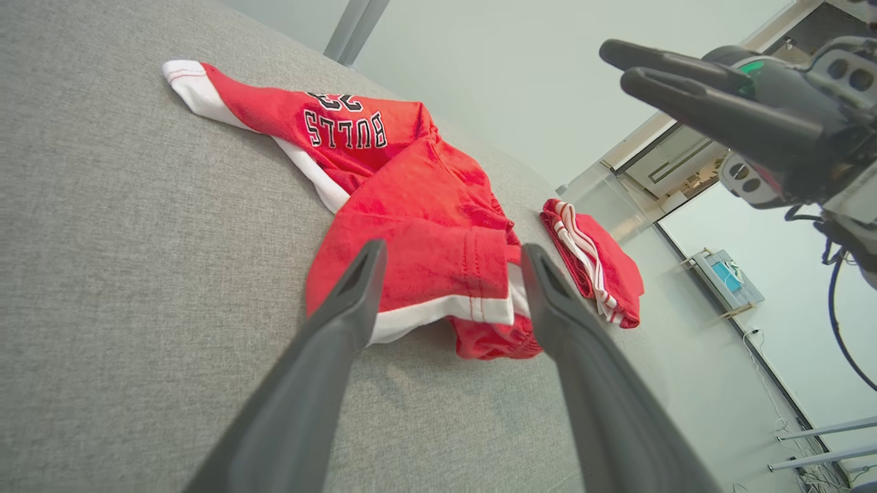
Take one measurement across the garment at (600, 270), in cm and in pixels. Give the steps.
Actual size ≈ 17.7 cm
Edge pixels: (543, 206), (638, 312)
Size in the image = √((638 − 543)² + (312 − 206)²) = 142 px
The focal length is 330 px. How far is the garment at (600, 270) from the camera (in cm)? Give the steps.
Depth = focal length × actual size ÷ size in the image = 330 × 17.7 ÷ 142 = 41.1 cm
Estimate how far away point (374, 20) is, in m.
0.623
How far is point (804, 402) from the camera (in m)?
1.904
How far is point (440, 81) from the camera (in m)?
0.770
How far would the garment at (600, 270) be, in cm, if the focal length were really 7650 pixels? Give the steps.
Depth = focal length × actual size ÷ size in the image = 7650 × 17.7 ÷ 142 = 953.6 cm
